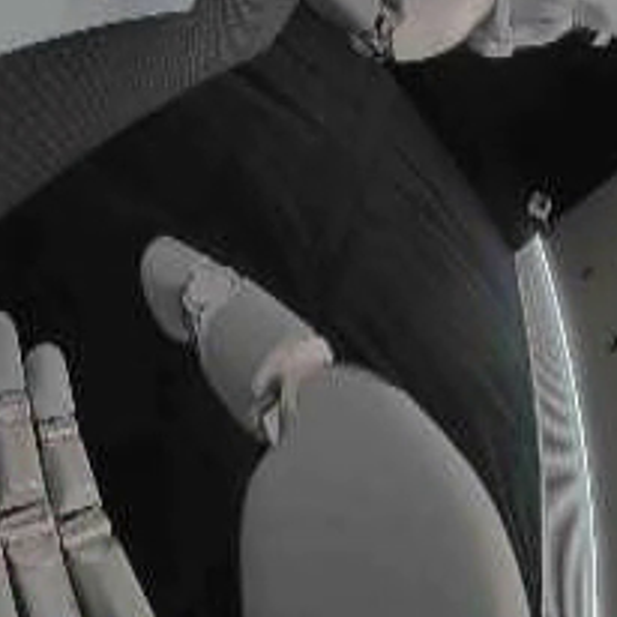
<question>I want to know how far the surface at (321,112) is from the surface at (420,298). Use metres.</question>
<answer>0.72 m</answer>
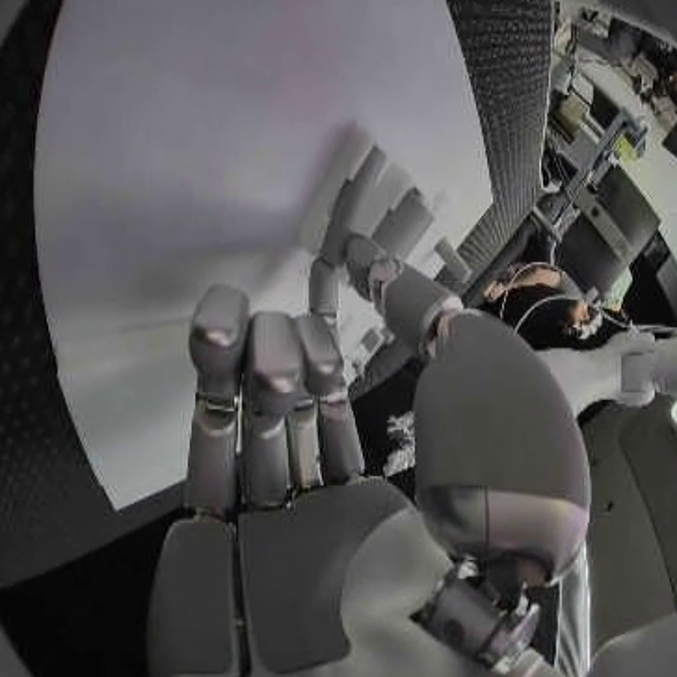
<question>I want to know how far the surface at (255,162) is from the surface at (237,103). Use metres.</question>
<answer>0.02 m</answer>
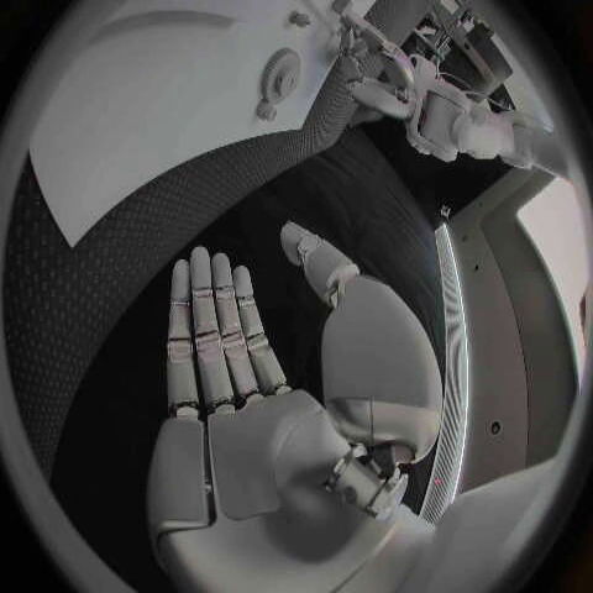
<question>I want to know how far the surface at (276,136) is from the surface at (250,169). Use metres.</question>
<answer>0.07 m</answer>
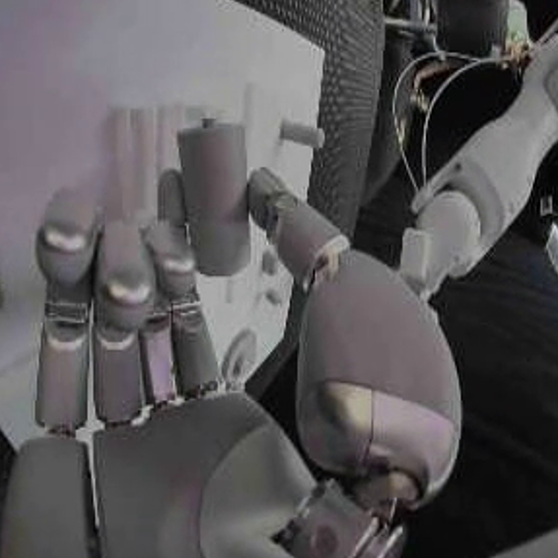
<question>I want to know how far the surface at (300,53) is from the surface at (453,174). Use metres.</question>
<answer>0.25 m</answer>
